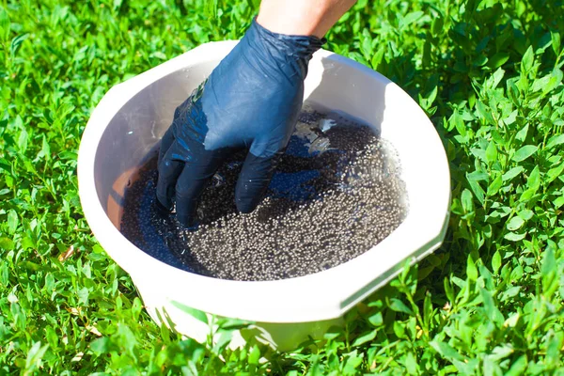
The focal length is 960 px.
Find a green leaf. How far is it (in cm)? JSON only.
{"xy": [192, 312], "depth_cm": 81.8}
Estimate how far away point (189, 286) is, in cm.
80.6
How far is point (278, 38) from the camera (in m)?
0.894
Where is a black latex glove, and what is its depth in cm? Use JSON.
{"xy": [236, 120], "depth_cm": 91.3}
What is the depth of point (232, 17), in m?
1.171
